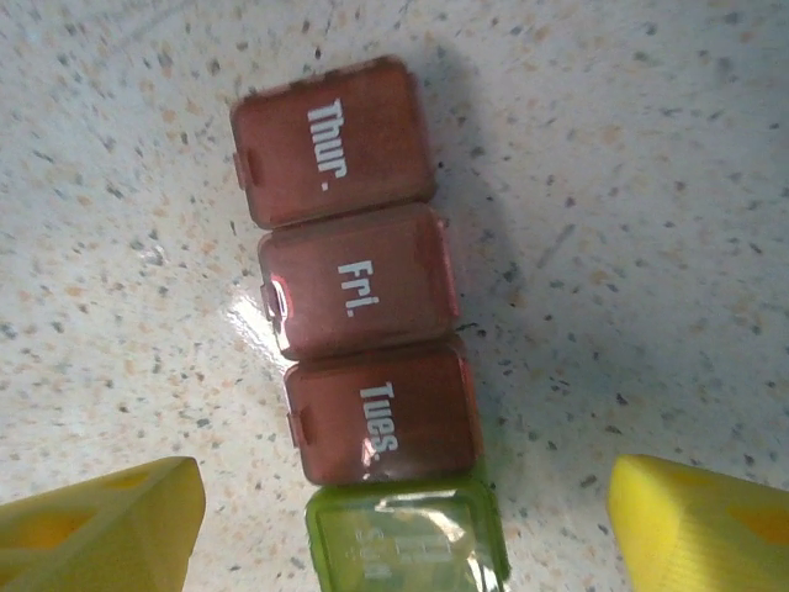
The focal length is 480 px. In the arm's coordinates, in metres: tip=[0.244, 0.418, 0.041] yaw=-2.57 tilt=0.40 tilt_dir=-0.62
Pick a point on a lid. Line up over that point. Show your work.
Lid: at (385, 413)
Where the gripper would land: (410, 460)
Gap right in the image ≈ -0.004 m
Gap up in the image ≈ 0.010 m
Image right, in the arm's axes = (cos(yaw), sin(yaw)) = (cos(-2.57), sin(-2.57)) = (-0.841, -0.541)
Image up, in the arm's axes = (-sin(yaw), cos(yaw)) = (0.541, -0.841)
Move = gap right · image right + gap up · image up = -0.004 · (-0.841, -0.541) + 0.010 · (0.541, -0.841) = (0.009, -0.006) m
Goal = tip + move = (0.244, 0.418) + (0.009, -0.006) = (0.253, 0.412) m
Distance to move = √(0.009² + (-0.006)²) = 0.011 m
Lined up before the move (within 0.02 m)? 0.011 < 0.02, so yes
